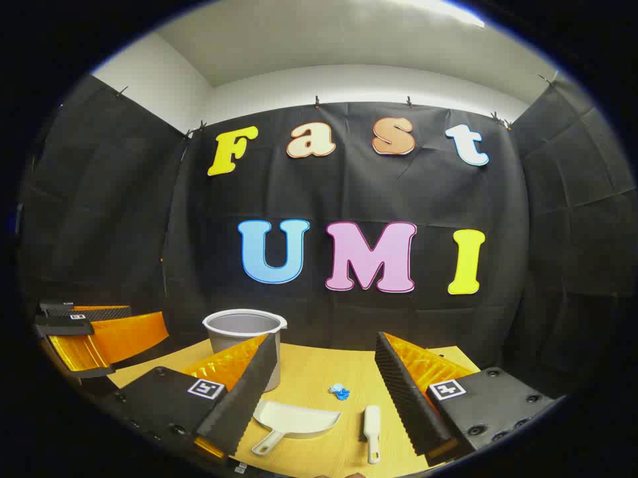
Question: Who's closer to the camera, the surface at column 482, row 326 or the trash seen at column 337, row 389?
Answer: I'd say the trash seen at column 337, row 389.

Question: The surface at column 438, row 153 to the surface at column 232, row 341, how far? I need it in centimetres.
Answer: Looks like 111.1 centimetres.

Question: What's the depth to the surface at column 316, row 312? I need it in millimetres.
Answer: 823 millimetres or so.

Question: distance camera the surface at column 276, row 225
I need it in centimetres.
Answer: The camera is 88.6 centimetres from the surface at column 276, row 225.

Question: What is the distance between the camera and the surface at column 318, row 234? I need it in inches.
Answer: 33.5 inches from the camera.

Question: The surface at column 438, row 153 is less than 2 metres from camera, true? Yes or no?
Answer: Yes

